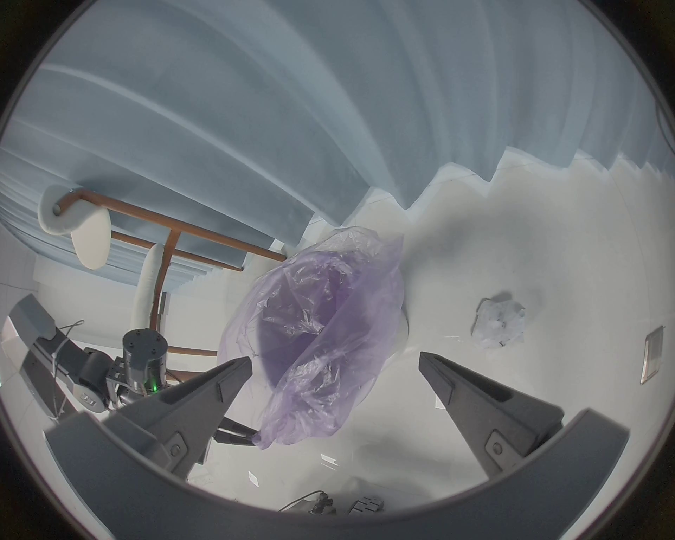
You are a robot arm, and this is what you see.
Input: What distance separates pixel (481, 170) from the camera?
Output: 286 millimeters
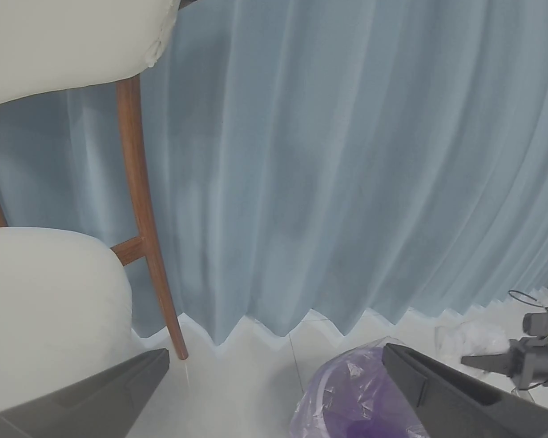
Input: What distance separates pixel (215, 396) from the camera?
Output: 448 millimeters
